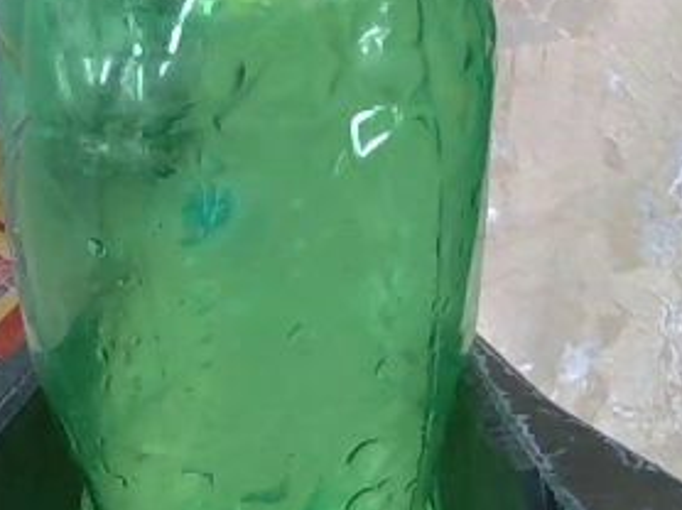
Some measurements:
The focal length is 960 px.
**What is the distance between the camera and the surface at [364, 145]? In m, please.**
0.088 meters.

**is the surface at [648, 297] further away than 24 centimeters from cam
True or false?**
True.

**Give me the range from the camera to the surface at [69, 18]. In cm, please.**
8.2 centimeters.

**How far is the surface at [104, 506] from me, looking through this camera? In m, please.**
0.109 meters.

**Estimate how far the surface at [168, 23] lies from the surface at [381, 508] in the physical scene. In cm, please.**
5.9 centimeters.

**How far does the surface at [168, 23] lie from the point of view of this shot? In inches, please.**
3.2 inches.

